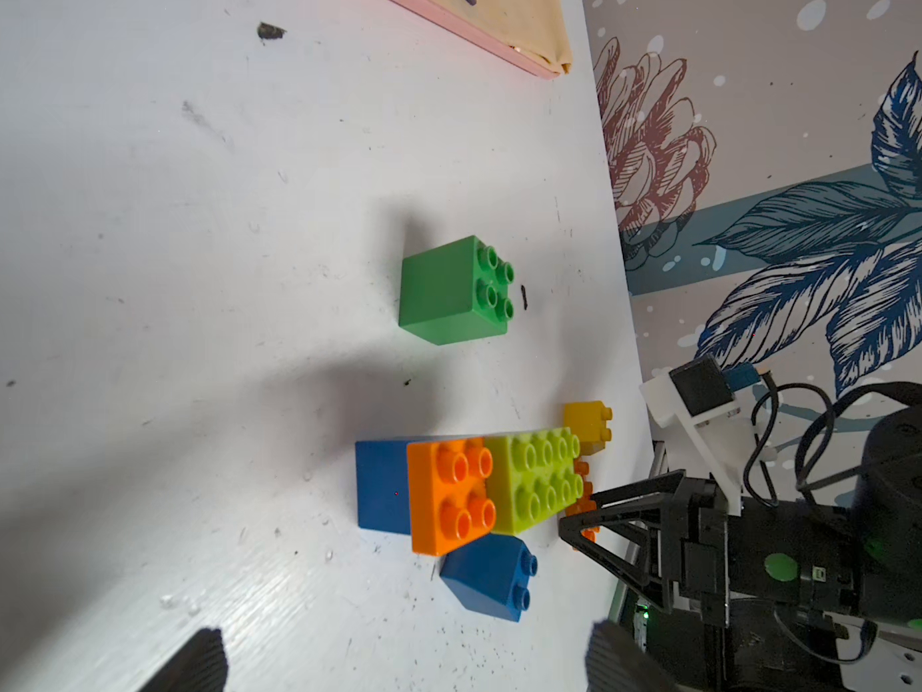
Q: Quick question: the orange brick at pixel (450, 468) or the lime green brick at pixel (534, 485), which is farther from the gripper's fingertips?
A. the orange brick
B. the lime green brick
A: B
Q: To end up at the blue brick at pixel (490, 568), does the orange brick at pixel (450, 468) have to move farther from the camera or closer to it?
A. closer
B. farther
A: B
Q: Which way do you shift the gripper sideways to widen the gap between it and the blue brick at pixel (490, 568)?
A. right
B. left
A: B
